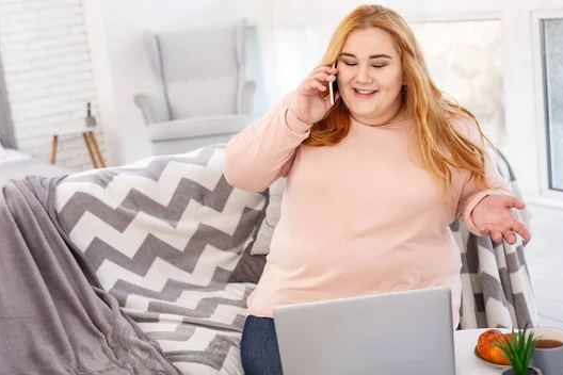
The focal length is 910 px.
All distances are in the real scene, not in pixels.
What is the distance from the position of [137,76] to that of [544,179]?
2.88 metres

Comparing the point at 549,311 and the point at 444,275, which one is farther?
the point at 549,311

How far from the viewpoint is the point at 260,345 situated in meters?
2.00

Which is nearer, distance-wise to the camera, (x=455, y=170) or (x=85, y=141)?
(x=455, y=170)

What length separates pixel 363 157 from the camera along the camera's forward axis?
6.60 ft

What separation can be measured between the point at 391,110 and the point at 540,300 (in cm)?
142

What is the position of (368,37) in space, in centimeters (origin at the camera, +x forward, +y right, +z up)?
(197, 19, 32)

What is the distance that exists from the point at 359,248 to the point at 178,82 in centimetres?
423

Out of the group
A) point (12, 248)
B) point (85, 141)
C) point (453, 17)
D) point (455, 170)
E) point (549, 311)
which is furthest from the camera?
point (85, 141)

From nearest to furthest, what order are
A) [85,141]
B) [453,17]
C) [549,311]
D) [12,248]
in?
[12,248], [549,311], [453,17], [85,141]

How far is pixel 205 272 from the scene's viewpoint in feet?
8.61

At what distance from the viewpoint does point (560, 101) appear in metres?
4.49

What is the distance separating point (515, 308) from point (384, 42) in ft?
3.12

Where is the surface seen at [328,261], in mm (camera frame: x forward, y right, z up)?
(1969, 103, -161)

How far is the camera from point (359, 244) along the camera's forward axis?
6.41 ft

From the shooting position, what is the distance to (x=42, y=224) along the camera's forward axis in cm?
244

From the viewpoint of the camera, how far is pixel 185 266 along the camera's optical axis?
262 cm

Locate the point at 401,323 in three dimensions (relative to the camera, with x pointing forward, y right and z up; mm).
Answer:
(1528, 202, -229)

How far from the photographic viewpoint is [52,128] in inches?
250

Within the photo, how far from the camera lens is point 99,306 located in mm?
2321

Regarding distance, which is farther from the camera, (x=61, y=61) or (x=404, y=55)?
(x=61, y=61)

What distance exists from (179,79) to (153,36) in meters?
0.33

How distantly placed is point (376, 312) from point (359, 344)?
7 cm
